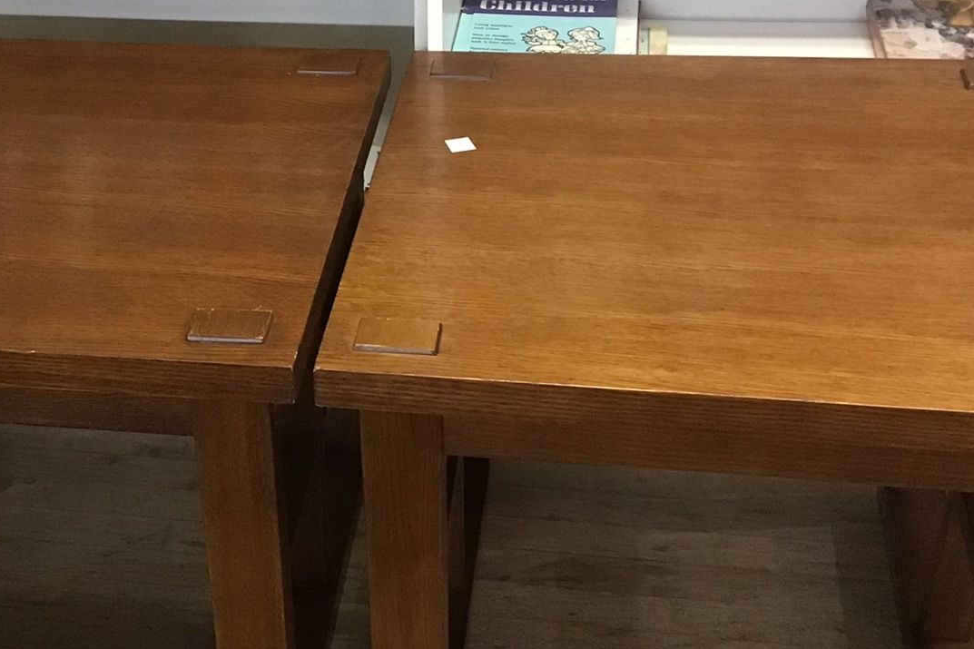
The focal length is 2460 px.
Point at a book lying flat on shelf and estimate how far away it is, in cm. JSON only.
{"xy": [548, 16], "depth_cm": 247.2}
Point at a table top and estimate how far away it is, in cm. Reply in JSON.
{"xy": [3, 222], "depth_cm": 211.7}
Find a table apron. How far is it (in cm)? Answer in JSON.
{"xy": [737, 455], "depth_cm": 193.0}
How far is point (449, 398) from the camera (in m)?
1.916
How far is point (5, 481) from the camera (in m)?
2.649
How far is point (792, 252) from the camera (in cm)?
202.0
